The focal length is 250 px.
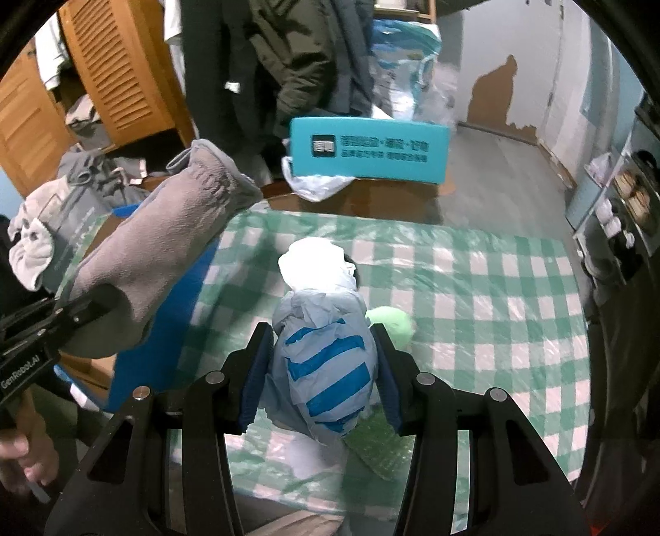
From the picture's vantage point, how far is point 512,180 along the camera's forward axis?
95.2 cm

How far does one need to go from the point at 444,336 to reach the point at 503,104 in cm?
163.4

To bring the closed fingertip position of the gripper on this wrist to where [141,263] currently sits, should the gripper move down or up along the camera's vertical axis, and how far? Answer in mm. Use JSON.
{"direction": "up", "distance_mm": 39}

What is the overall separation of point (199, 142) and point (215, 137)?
19.65 inches

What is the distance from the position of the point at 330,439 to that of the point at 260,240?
33.4cm

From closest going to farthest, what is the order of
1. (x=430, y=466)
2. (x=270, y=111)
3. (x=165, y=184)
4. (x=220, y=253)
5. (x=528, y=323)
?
(x=430, y=466)
(x=165, y=184)
(x=528, y=323)
(x=220, y=253)
(x=270, y=111)

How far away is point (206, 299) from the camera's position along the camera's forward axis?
0.346 m

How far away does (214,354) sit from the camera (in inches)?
11.56

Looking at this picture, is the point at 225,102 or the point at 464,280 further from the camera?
the point at 225,102

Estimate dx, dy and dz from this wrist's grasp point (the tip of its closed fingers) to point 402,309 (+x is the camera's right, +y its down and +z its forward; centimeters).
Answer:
(10.8, 2.0, 19.1)

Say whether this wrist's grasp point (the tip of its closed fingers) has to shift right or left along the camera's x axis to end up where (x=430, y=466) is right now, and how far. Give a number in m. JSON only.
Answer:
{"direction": "right", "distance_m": 0.024}

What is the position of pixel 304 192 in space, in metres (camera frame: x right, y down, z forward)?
(-0.035, -0.170, 0.564)

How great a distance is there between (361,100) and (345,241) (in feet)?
1.087

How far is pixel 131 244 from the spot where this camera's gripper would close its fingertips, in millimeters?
135

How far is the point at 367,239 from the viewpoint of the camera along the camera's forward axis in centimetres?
37.0

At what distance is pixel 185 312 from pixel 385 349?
0.317m

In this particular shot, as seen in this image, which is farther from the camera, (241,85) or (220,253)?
(241,85)

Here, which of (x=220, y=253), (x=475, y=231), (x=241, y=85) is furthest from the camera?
(x=241, y=85)

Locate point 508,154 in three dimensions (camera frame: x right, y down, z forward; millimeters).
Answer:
(1106, -657, 1073)

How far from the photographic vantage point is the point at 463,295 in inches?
12.36

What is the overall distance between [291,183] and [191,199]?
438 millimetres

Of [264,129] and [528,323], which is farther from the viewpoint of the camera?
[264,129]

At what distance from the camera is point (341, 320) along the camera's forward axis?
0.095 metres

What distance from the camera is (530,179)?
94.5cm

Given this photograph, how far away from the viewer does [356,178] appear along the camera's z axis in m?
0.541

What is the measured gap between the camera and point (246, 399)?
0.233ft

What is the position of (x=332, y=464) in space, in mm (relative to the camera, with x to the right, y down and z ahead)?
(13, 191, 191)
